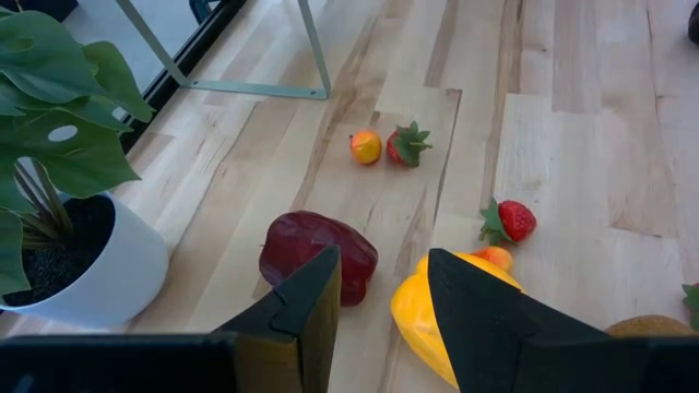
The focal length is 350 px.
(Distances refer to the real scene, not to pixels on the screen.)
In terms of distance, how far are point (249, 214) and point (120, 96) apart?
0.494 ft

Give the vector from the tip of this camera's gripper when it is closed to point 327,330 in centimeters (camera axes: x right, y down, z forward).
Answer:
(-1.6, 1.1, -2.9)

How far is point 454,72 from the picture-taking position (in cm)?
39.2

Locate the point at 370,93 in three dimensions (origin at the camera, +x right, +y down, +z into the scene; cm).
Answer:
(2.0, -11.9, 39.5)

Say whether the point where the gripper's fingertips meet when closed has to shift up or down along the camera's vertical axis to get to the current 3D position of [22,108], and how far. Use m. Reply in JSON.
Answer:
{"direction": "up", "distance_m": 0.061}

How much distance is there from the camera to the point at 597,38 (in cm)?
38.4

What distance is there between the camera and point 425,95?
1.247 feet

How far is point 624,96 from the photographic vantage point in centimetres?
33.6

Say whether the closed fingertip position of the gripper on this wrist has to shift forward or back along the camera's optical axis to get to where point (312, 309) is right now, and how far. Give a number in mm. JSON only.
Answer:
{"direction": "back", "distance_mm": 42}

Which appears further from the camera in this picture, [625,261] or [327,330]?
[625,261]

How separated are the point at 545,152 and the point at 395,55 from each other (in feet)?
0.687

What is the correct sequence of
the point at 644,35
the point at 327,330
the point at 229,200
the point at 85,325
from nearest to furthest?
the point at 327,330, the point at 85,325, the point at 229,200, the point at 644,35

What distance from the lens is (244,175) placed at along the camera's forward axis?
0.362 metres

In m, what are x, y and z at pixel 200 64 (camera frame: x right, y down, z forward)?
(-0.209, -0.185, 0.483)

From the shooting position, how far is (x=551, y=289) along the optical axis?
9.97 inches

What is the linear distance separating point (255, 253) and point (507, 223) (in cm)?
20.8

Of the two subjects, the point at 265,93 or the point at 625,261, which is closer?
the point at 625,261

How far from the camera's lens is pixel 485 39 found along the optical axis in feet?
1.353

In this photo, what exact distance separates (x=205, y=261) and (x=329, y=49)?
0.989 ft

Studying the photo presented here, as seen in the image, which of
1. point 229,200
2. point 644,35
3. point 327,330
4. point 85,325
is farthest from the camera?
point 644,35

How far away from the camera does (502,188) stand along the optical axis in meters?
0.305

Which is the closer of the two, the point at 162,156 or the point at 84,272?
the point at 84,272

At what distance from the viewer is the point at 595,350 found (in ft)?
0.141

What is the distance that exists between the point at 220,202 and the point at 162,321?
4.59 inches

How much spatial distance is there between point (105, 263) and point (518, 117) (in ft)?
1.206

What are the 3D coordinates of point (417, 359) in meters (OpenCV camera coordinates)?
(0.045, 0.111, 0.243)

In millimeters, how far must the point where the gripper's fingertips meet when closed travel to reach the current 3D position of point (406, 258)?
180
